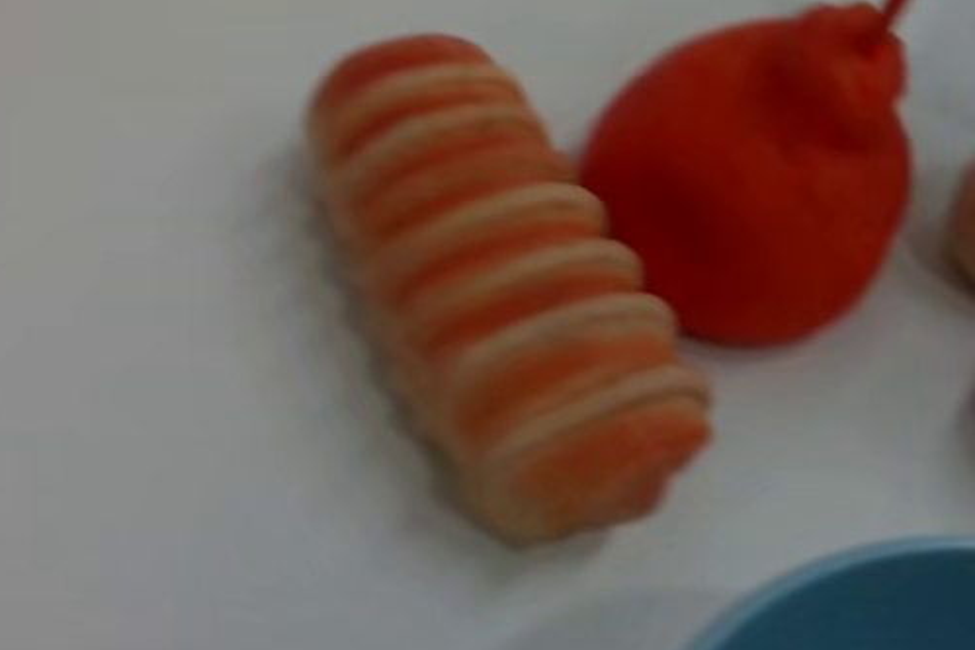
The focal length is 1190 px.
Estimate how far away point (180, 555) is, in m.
0.262
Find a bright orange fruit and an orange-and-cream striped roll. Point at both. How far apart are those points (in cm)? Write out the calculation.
Bright orange fruit: pixel (761, 168), depth ≈ 27.7 cm
Orange-and-cream striped roll: pixel (507, 284), depth ≈ 26.3 cm
Offset in the image plane ≈ 6.6 cm
Depth offset = 27.7 − 26.3 = 1.4 cm
Total distance = √(offset in the image plane² + depth offset²) = √(6.6² + 1.4²) = 6.7 cm
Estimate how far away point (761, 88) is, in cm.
27.9
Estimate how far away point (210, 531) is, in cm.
26.6
